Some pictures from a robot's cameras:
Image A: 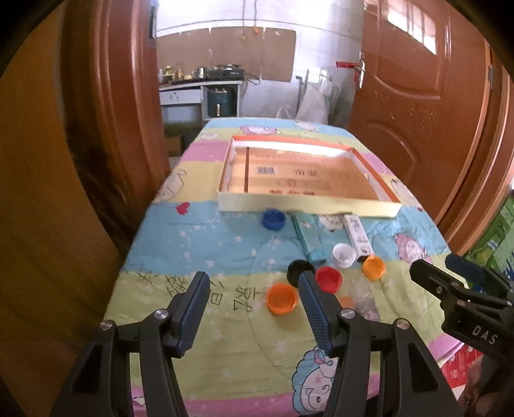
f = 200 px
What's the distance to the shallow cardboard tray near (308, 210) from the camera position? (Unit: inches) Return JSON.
{"result_in": 10.8}

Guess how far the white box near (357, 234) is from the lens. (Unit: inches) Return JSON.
{"result_in": 9.4}

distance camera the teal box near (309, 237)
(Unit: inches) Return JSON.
{"result_in": 9.3}

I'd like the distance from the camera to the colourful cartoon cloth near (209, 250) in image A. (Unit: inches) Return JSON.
{"result_in": 8.8}

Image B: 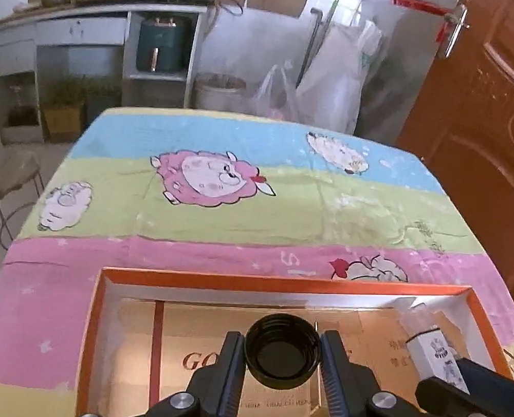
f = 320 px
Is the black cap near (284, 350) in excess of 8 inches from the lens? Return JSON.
{"result": false}

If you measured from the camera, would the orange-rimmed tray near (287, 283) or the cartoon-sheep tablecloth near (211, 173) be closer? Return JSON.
{"result": "orange-rimmed tray"}

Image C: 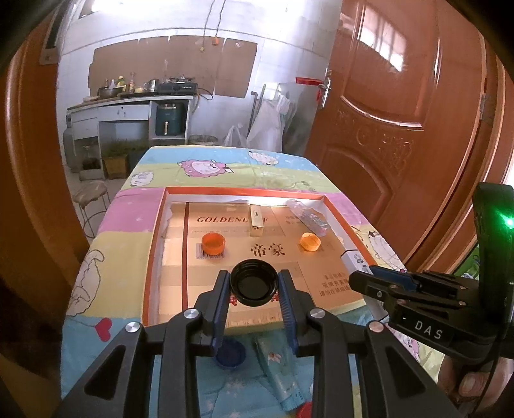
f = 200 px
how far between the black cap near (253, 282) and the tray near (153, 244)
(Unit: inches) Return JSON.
{"result_in": 5.7}

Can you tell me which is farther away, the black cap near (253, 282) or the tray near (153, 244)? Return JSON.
{"result": "tray"}

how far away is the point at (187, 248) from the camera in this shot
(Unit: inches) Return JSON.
{"result_in": 9.6}

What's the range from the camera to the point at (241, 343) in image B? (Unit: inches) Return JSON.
{"result_in": 4.2}

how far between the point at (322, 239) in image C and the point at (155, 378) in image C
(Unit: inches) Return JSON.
{"result_in": 11.8}

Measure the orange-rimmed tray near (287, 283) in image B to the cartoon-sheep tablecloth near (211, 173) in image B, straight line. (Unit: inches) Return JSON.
{"result_in": 6.9}

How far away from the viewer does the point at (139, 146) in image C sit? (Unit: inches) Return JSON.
{"result_in": 60.0}

